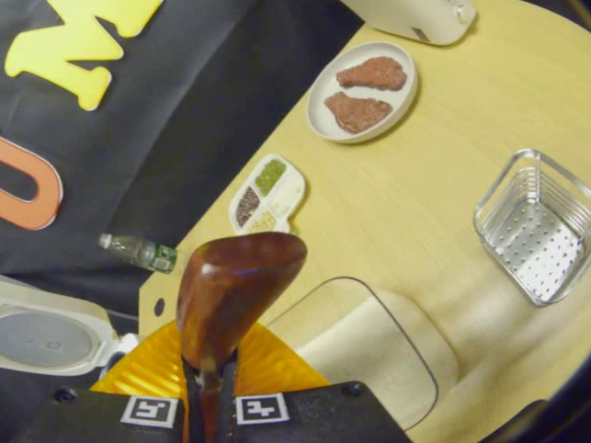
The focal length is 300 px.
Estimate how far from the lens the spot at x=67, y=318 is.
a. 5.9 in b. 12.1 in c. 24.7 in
b
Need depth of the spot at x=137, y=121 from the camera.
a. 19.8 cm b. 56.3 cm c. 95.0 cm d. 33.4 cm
b
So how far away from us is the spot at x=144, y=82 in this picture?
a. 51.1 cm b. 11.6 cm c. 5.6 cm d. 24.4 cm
a
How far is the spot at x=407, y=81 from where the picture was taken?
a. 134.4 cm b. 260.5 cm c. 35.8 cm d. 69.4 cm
c
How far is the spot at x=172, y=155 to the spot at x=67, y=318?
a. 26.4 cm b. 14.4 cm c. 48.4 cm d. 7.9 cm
c
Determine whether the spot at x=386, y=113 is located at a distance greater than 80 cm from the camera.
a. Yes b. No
b
